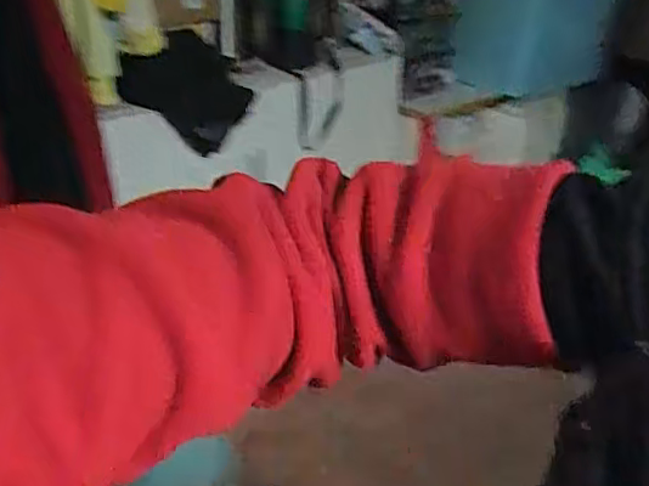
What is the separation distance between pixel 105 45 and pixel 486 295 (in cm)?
101.6

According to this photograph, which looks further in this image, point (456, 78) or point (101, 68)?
point (456, 78)

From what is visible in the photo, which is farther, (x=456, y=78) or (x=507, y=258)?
(x=456, y=78)

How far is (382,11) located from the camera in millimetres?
1768

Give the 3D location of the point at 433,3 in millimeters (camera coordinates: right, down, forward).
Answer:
(273, -603, 1708)

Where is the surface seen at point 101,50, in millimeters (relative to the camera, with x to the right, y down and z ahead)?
(-365, -315, 1113)

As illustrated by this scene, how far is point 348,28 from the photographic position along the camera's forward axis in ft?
5.83

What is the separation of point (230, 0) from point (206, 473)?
136.1 cm

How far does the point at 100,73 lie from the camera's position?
3.627 ft

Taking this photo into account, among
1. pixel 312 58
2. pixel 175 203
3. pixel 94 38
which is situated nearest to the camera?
pixel 175 203

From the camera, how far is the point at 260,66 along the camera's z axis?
1.70 metres

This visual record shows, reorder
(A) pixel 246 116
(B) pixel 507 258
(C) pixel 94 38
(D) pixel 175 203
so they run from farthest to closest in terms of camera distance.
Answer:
(A) pixel 246 116
(C) pixel 94 38
(D) pixel 175 203
(B) pixel 507 258

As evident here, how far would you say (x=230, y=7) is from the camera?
6.701 feet

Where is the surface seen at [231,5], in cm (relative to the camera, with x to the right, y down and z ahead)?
(-27.7, -70.9, 202.9)

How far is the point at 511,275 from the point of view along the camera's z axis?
253 millimetres

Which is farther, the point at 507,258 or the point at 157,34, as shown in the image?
the point at 157,34

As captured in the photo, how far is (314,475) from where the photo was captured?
169.1 centimetres

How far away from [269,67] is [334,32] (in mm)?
226

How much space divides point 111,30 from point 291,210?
3.199 feet

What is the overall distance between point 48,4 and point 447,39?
40.55 inches

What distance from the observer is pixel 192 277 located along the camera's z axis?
0.26 m

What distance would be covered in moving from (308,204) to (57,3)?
36.05 inches

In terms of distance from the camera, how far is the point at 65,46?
107.9 centimetres
